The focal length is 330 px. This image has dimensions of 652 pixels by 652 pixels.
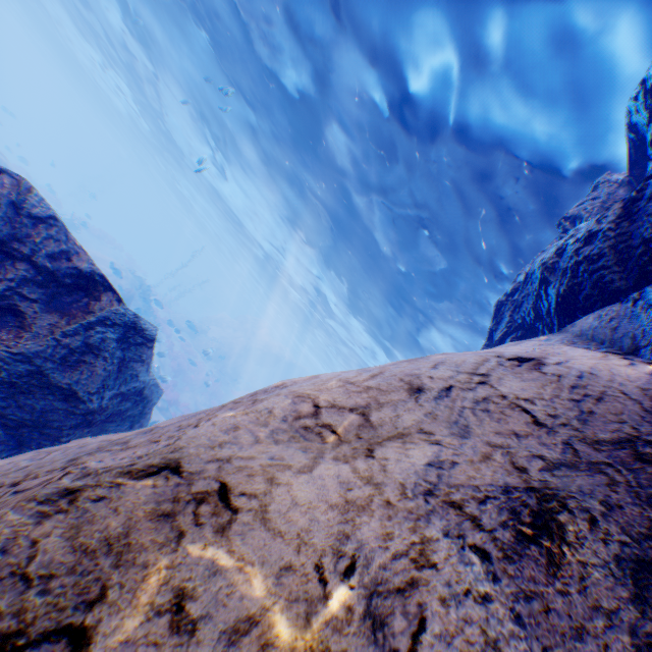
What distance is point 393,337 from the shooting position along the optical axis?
19.5 metres

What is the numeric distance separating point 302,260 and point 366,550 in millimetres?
22400

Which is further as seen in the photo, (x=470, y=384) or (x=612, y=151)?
(x=612, y=151)

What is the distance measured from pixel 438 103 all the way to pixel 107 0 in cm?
2106

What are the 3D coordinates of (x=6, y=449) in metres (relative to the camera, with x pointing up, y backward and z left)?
(-1.36, -3.58, 3.51)

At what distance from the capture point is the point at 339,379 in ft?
7.04

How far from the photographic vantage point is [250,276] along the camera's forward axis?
47.8 m

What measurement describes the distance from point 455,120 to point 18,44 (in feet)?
360

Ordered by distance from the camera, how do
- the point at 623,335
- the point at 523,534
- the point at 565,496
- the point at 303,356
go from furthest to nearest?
the point at 303,356
the point at 623,335
the point at 565,496
the point at 523,534

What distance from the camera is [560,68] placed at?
5184 millimetres

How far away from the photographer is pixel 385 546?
1126 millimetres

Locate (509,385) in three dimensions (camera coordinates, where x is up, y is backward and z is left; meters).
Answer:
(-0.35, -1.93, -1.09)

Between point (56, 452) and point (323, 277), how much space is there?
19.9 meters

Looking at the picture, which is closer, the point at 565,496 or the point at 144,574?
the point at 144,574

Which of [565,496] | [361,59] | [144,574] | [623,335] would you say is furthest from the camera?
[361,59]

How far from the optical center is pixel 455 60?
6277 millimetres

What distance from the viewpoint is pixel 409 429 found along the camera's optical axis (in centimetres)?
165

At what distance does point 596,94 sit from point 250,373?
38972 mm

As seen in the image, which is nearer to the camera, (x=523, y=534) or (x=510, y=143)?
(x=523, y=534)

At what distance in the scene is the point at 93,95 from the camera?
4203 cm

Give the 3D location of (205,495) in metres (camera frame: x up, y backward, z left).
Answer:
(-0.67, -1.28, 0.48)

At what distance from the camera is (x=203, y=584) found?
100 cm

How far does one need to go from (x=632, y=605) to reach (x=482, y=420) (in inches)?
32.5
